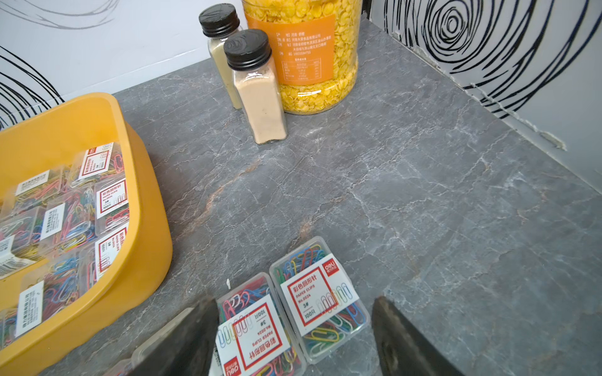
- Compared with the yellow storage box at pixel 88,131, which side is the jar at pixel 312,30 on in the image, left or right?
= right
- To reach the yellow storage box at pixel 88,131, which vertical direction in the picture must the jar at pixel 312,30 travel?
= down
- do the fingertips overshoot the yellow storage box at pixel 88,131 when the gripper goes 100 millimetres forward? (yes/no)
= no
